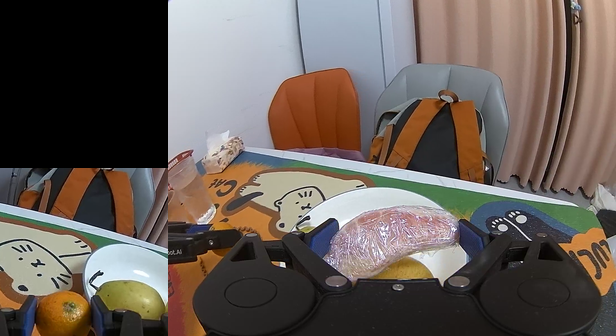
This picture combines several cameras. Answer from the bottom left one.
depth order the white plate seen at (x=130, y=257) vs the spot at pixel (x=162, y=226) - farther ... spot at pixel (x=162, y=226)
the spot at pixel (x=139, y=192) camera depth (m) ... 0.732
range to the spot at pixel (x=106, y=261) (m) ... 0.315
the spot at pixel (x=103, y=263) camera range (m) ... 0.309
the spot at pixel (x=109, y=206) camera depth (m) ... 0.662
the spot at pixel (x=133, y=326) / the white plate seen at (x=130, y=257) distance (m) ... 0.263
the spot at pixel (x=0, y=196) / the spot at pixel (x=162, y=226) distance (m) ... 1.220
